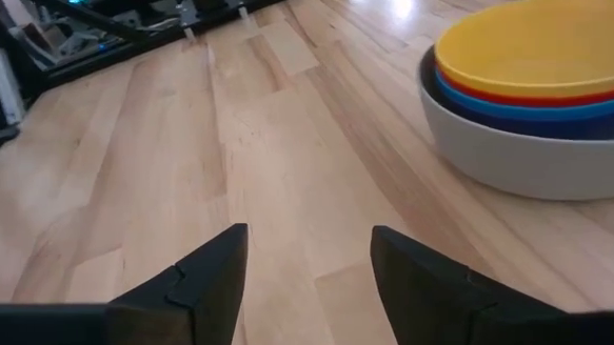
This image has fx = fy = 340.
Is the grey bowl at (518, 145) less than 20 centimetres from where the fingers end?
Yes
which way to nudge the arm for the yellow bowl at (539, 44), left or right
right
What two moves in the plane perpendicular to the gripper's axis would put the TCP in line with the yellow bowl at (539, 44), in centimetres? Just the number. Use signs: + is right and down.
16.0, -6.0
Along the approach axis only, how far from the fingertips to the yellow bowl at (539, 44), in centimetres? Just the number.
14.7
